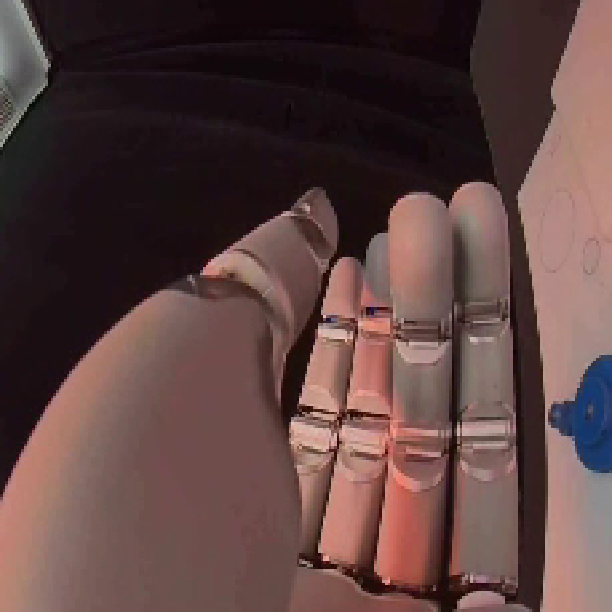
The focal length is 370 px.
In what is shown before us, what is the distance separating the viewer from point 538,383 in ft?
0.989

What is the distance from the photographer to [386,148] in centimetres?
69.9

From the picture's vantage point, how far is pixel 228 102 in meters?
0.832

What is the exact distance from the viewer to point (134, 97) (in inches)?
37.19

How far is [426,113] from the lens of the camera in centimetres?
73.1

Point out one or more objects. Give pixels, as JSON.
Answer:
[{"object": "gear", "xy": [605, 415]}]

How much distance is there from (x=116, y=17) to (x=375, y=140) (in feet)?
3.475

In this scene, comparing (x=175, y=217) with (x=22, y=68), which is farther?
(x=22, y=68)

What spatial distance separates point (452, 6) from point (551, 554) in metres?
0.895

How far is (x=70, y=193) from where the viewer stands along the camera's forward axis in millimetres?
821

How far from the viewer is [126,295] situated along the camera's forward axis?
649mm

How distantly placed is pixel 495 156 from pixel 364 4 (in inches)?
21.45

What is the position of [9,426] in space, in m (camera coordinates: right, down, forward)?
(-0.625, 0.195, 0.583)

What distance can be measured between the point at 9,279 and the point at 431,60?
1.163 meters

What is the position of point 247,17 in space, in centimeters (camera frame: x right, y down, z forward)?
(-14.5, -67.3, 93.3)

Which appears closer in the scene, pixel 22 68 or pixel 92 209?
pixel 92 209

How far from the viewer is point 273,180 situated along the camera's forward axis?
2.298ft
